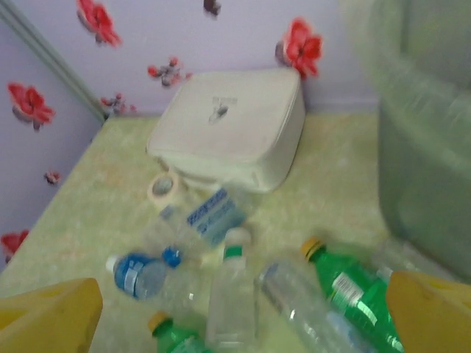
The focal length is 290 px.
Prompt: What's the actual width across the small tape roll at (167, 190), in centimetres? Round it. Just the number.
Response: 7

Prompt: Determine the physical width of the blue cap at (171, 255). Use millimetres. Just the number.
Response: 32

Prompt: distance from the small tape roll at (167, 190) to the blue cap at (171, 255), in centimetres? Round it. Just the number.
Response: 13

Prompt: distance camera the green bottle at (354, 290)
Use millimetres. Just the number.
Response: 315

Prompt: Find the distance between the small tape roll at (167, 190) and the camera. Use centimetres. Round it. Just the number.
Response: 53

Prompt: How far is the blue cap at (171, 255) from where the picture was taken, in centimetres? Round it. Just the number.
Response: 44

